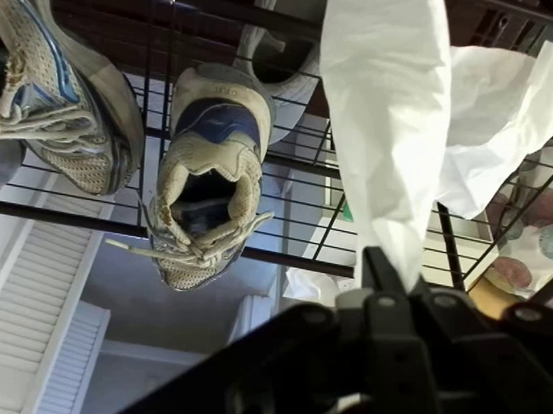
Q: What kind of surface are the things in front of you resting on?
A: A black wire rack
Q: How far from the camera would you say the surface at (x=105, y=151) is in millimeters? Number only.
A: 428
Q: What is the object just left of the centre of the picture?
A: A worn sneaker with laces
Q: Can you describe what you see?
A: My black gripper is holding a piece of white tissue or paper in front of a black wire rack with worn athletic shoes on it, with white louvred panels in the background.
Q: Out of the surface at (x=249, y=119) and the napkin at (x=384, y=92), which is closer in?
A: napkin at (x=384, y=92)
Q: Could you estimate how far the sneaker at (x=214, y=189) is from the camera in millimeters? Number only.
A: 447
